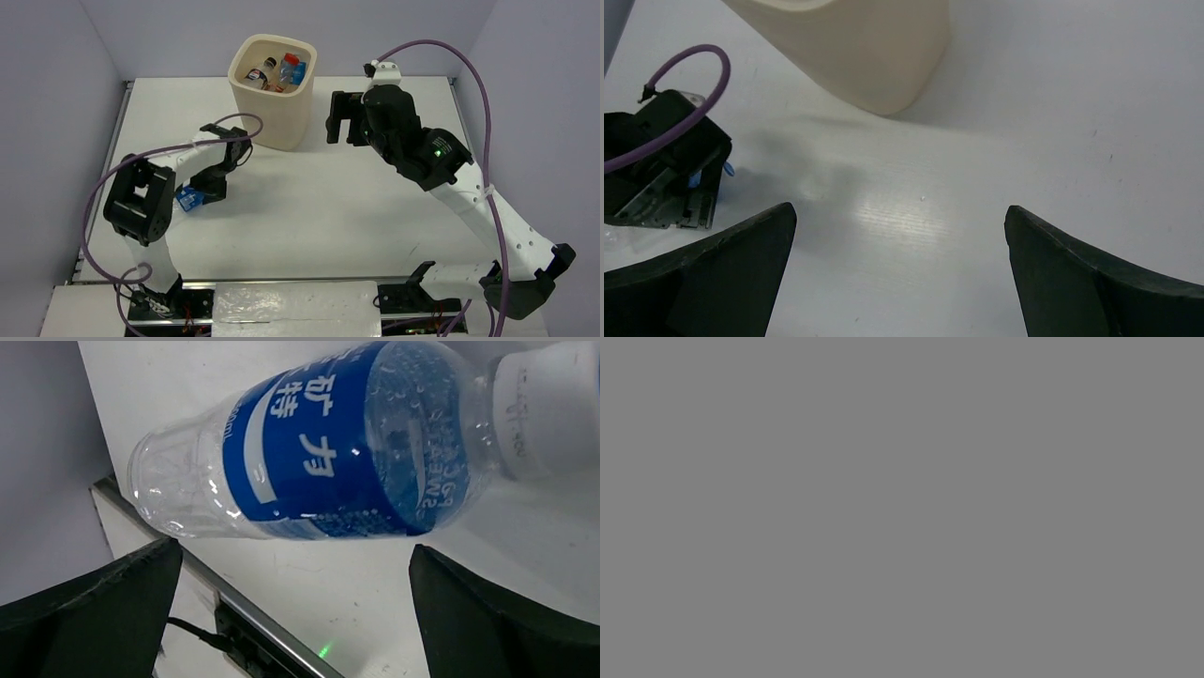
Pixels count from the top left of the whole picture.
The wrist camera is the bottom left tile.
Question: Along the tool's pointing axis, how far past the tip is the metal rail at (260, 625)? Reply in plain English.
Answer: The approach depth from the fingertips to the metal rail at (260, 625) is about 6.4 cm.

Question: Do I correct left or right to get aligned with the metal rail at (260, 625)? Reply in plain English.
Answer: Compared with the jaws, the metal rail at (260, 625) is off to the left.

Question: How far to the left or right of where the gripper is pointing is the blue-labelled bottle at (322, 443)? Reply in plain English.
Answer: Laterally, the blue-labelled bottle at (322, 443) lies away from the gripper tips by 0.9 cm to the right.

